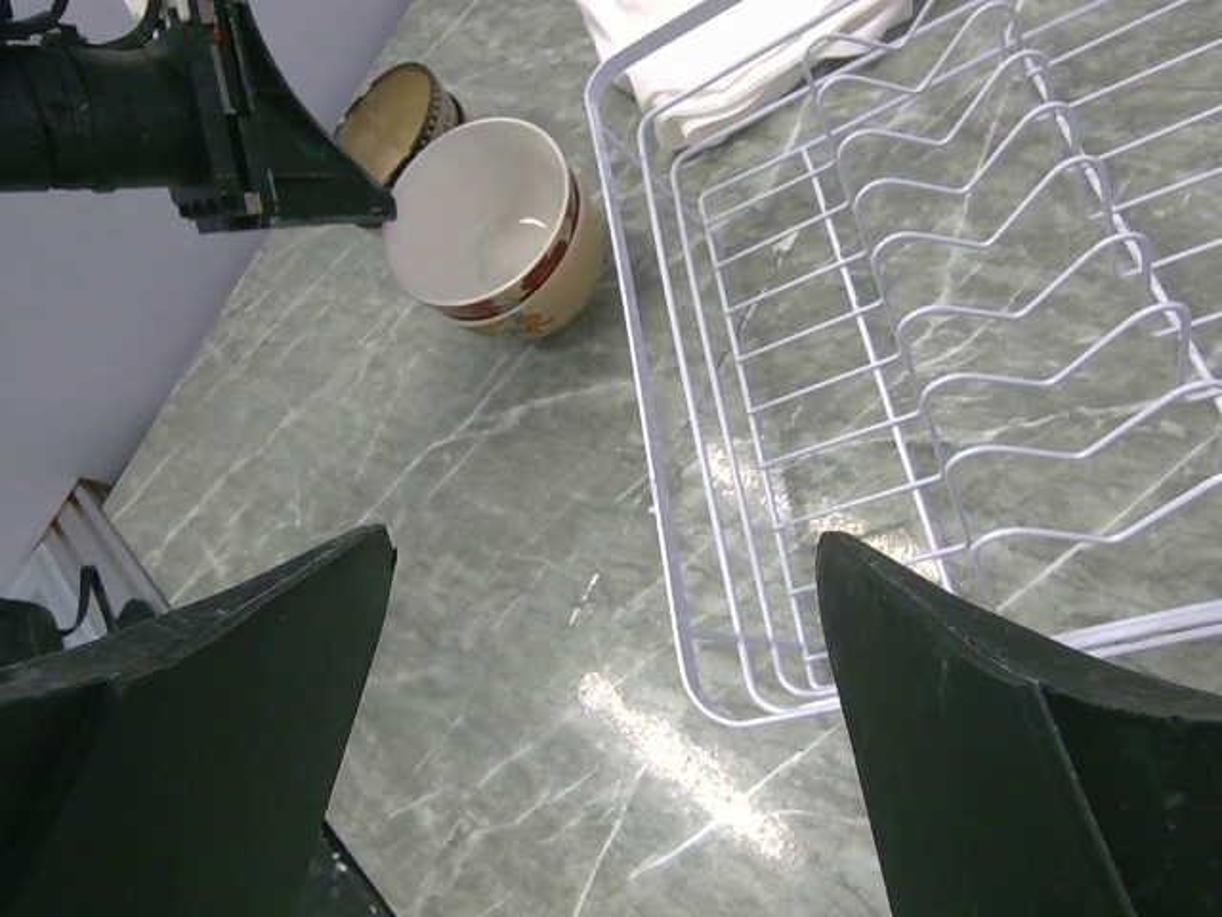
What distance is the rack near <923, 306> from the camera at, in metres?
0.363 metres
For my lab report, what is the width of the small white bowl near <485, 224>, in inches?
4.6 inches
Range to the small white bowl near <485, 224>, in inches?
18.4 inches
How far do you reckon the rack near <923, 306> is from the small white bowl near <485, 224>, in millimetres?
264 millimetres
